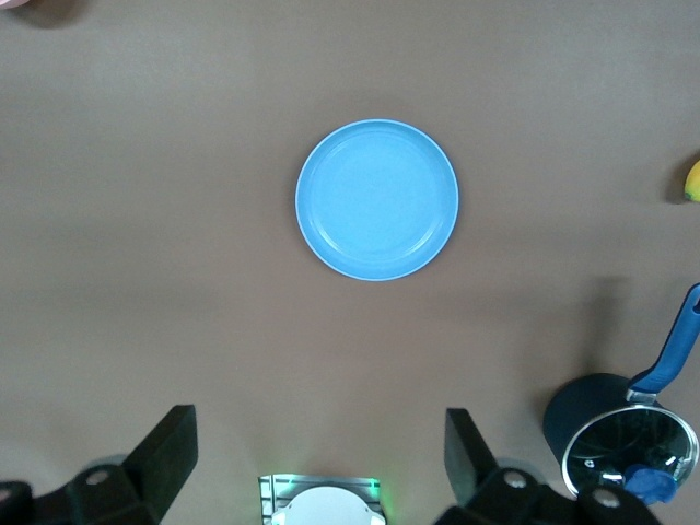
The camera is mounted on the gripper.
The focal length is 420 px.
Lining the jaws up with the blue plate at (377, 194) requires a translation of 45 millimeters to the right and 104 millimeters up.
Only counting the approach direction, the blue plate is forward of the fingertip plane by 373 millimeters.
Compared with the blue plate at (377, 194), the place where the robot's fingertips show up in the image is lower.
